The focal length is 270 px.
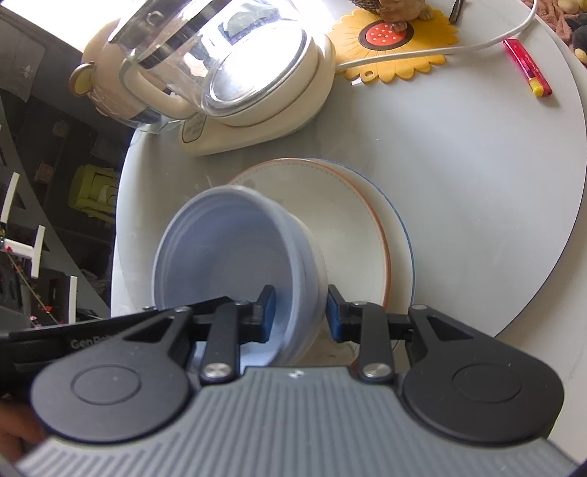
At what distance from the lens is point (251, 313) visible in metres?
0.100

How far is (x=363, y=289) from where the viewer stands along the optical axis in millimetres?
165

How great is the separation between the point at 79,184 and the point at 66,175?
576mm

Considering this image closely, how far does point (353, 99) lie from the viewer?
0.261 metres

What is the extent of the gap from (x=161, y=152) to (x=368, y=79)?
1.196 feet

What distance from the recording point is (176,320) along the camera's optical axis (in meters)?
0.081

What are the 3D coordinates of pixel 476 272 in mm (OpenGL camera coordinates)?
(134, -34, -170)

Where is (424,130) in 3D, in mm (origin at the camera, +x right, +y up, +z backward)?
(115, 88, -217)

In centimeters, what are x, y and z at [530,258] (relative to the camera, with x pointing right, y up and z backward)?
(17.7, -2.4, -14.9)

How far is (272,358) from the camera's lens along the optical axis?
0.113m

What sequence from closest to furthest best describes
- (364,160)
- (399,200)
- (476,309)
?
1. (476,309)
2. (399,200)
3. (364,160)

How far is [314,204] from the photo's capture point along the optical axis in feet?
0.667

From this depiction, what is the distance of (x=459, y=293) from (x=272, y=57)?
27.8cm

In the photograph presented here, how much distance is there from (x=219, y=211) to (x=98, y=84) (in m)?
0.368

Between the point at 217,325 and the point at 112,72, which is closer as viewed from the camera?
the point at 217,325

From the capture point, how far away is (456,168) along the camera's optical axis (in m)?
0.196

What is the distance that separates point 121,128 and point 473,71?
1.744 metres

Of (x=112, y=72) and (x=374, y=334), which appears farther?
(x=112, y=72)

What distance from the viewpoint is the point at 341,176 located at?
0.603 feet

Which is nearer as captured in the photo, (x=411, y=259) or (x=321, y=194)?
(x=411, y=259)

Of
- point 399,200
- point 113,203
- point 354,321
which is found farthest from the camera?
point 113,203

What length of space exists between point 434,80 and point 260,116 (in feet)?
0.606

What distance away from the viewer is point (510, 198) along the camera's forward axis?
168 millimetres
